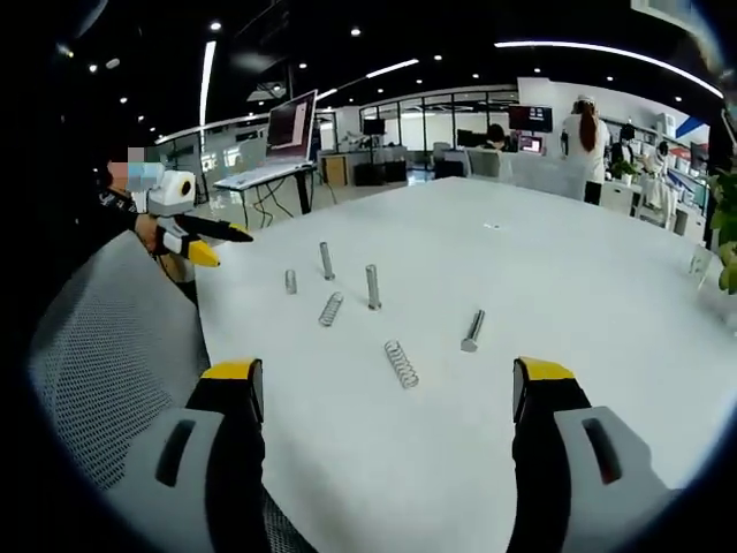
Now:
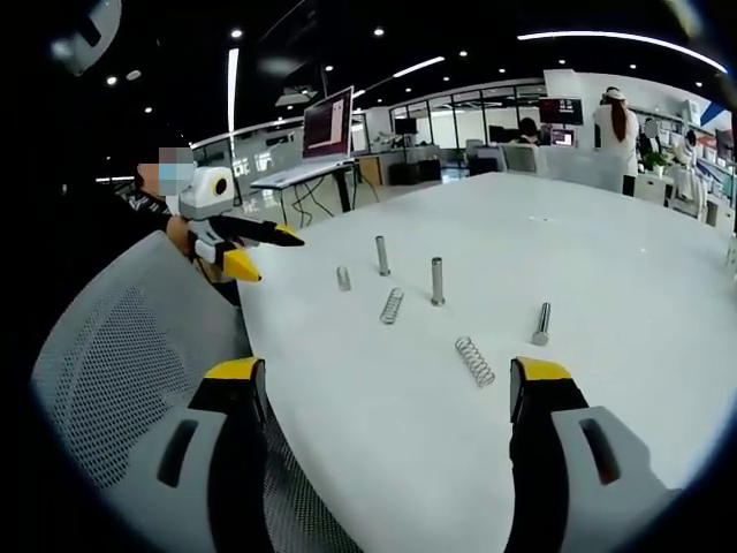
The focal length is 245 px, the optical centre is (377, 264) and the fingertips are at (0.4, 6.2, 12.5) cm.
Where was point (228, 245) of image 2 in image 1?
[193, 237]
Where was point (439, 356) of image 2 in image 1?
[370, 359]
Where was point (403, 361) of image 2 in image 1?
[335, 361]
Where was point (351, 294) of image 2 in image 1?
[296, 297]
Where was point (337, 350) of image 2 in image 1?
[278, 350]
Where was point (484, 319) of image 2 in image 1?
[417, 324]
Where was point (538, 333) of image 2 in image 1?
[467, 340]
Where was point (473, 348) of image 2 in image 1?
[401, 351]
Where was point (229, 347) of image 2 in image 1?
[190, 344]
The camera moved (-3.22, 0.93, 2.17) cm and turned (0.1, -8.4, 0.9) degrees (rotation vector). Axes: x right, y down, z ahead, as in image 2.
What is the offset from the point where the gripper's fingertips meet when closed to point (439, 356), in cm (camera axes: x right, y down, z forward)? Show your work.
Same point in image 1: (370, 359)
Lens distortion: too large to triangulate
Depth ≈ 22.2 cm
Right of the camera ≈ 6.0 cm
Down from the camera ≈ 9.0 cm
From the fingertips = (right, down, depth) - fingertips = (6.0, 9.0, 22.2) - (0.4, 6.2, 12.5) = (5.6, 2.8, 9.7) cm
Is that point where the fingertips would close? no
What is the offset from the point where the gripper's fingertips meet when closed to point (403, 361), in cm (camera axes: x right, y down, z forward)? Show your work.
Same point in image 1: (335, 361)
Lens distortion: too large to triangulate
Depth ≈ 22.5 cm
Right of the camera ≈ 2.5 cm
Down from the camera ≈ 9.4 cm
From the fingertips = (right, down, depth) - fingertips = (2.5, 9.4, 22.5) - (0.4, 6.2, 12.5) = (2.1, 3.2, 10.0) cm
Is that point where the fingertips would close? no
